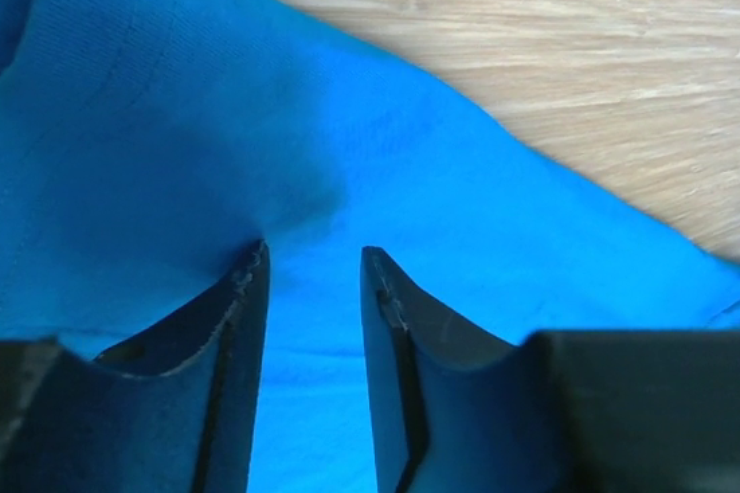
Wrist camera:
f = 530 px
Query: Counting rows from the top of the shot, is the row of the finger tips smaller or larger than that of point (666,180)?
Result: larger
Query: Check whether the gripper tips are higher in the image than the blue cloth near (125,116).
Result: no
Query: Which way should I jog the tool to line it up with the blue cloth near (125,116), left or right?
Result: left
